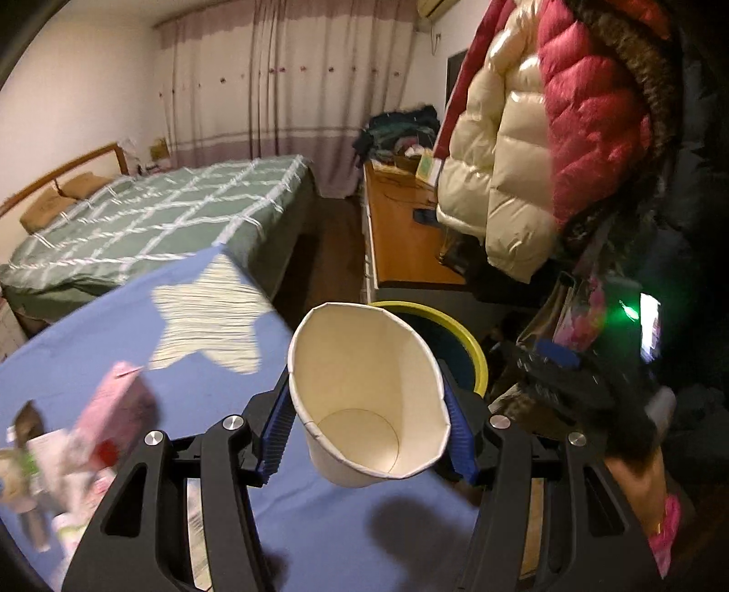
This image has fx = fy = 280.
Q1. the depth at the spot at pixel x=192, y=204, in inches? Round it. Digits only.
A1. 45

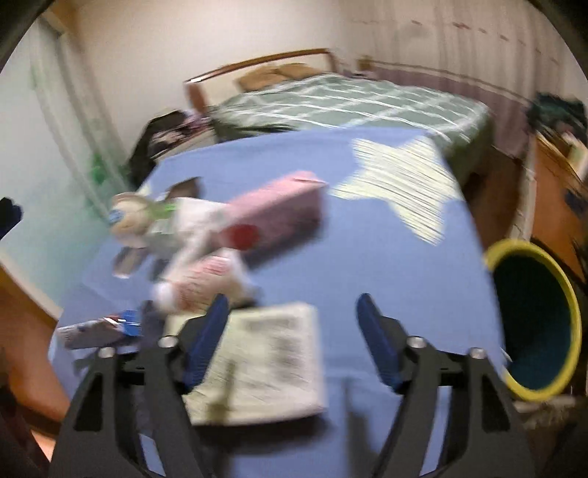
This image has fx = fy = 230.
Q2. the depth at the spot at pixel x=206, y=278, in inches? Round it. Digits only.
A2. 7

